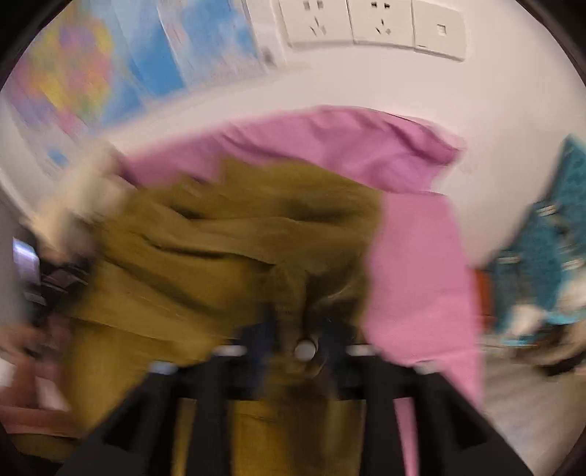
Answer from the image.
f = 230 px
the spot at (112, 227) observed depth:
27.4 cm
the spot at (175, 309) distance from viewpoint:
20.0 cm
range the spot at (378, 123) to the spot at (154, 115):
39.6 cm
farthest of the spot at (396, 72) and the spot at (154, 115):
the spot at (154, 115)
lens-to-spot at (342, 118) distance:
29.4 cm
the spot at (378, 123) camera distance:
27.9 cm
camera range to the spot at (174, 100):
29.2 cm
